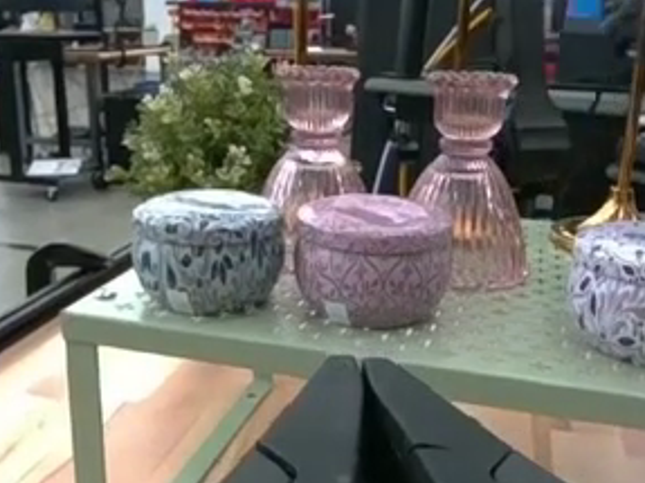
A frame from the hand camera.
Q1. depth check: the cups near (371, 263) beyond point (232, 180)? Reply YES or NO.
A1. NO

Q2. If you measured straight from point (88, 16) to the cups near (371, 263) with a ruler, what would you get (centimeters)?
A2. Somewhere around 371.8 centimeters.

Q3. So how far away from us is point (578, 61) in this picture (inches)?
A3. The depth is 40.6 inches.

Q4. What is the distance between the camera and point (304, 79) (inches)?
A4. 14.4 inches.

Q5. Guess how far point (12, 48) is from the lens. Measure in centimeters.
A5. Looks like 345.7 centimeters.

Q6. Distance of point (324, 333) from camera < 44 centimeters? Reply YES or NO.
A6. YES

